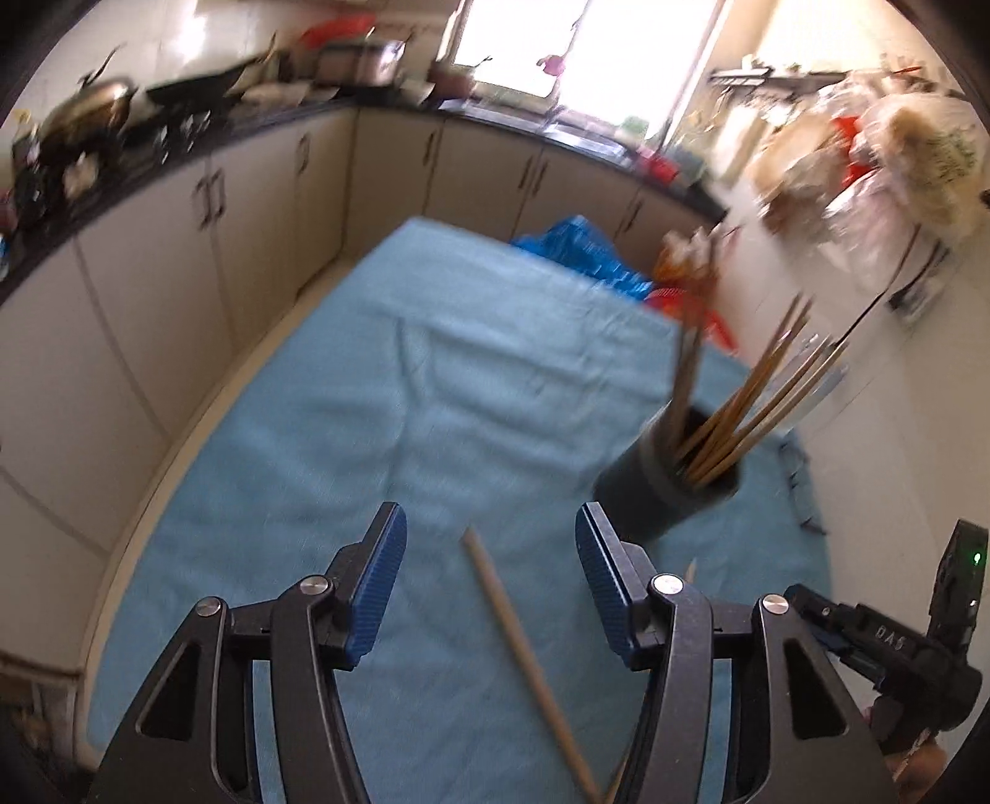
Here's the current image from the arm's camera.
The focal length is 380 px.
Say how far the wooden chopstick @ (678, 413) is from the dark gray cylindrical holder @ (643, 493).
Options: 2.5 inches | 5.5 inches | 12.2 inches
2.5 inches
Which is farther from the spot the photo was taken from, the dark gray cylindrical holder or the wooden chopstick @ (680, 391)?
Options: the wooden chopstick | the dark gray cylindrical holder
the dark gray cylindrical holder
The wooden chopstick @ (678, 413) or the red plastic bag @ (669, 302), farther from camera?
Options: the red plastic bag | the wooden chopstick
the red plastic bag
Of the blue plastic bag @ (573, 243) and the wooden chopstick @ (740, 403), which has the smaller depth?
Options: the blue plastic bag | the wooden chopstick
the wooden chopstick
